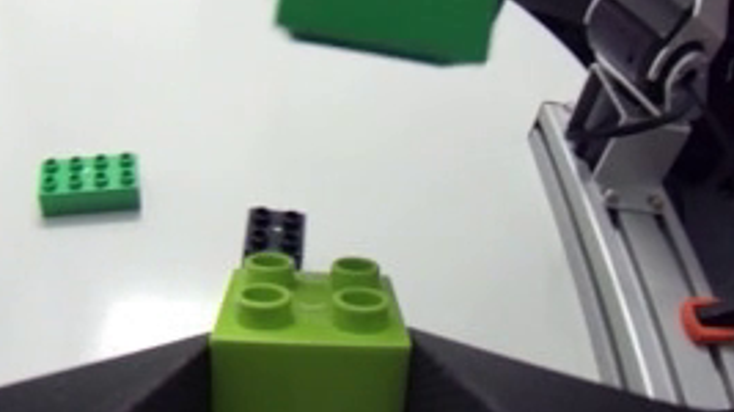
(1) Need to know how much deeper the spot at pixel column 229, row 94 is than the lime brick seen at column 312, row 350. (Unit: millimeters) Number only.
Solution: 369
(2) Need to know how much deeper the spot at pixel column 309, row 284 is than the spot at pixel column 237, row 388. (Unit: millimeters) Number only.
Solution: 23
(3) Need to know how much deeper the spot at pixel column 67, row 94 is than the spot at pixel column 391, row 333. (Unit: millimeters) Number only.
Solution: 329
(4) Need to know how much deeper the spot at pixel column 421, row 155 is than the spot at pixel column 402, row 48. (Unit: millimeters) Number only.
Solution: 370
